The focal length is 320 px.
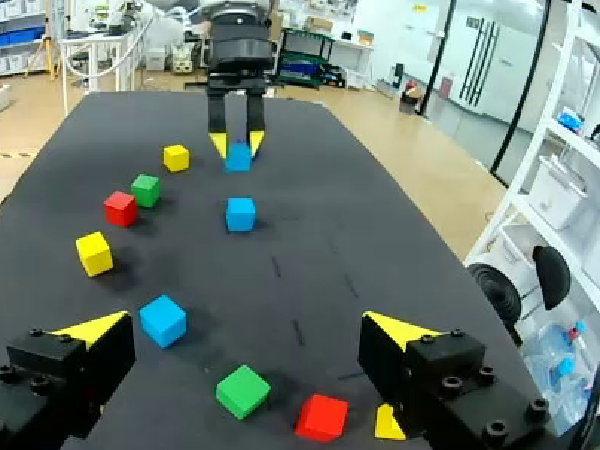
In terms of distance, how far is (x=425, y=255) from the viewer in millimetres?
448

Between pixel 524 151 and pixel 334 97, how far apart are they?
2426 millimetres

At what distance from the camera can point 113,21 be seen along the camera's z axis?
153.0cm

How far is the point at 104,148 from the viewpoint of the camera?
0.465 m

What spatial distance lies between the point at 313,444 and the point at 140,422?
0.140 meters

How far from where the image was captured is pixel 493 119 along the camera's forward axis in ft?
10.143

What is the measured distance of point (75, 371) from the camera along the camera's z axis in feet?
0.182

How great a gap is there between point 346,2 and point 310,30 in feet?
2.551

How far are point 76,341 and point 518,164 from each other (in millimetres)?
3833

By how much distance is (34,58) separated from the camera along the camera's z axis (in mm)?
2540

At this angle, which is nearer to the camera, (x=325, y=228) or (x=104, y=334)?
(x=104, y=334)

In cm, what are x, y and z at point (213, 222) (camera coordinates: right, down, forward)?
(-11.1, -0.2, 39.4)

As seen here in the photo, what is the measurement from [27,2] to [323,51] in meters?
4.274

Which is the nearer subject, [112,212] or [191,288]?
[191,288]

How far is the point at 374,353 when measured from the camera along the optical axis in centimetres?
9.7

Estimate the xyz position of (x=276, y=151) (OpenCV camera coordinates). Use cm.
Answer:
(-4.4, -14.1, 59.0)

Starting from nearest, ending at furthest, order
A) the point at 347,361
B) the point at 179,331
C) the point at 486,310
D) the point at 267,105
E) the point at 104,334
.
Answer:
the point at 104,334 → the point at 179,331 → the point at 347,361 → the point at 486,310 → the point at 267,105

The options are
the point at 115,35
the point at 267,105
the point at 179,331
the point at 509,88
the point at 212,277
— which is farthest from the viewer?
the point at 509,88

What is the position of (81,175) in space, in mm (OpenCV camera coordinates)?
(-333, -74, 394)

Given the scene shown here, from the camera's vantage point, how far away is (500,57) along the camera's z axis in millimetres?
2779

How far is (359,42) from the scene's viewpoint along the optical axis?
4.190 meters

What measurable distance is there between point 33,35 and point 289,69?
11.548ft

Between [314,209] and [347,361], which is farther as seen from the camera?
[314,209]
